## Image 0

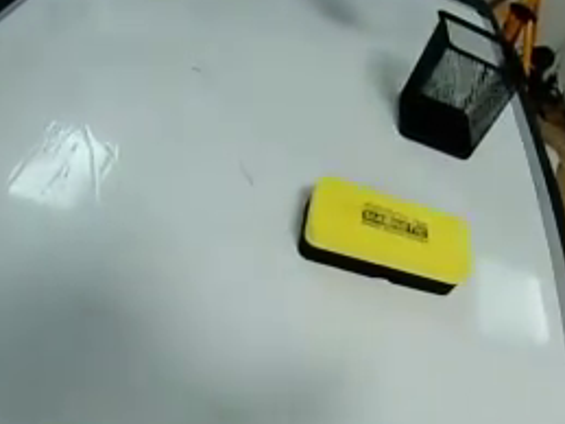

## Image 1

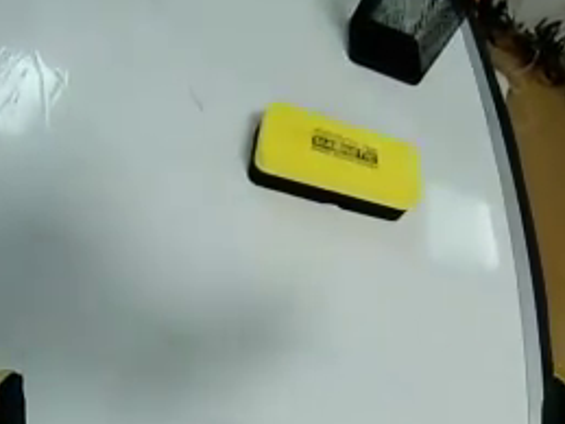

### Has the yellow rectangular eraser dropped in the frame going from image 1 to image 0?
Yes

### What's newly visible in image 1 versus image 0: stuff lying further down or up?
Down

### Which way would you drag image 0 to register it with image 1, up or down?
Up

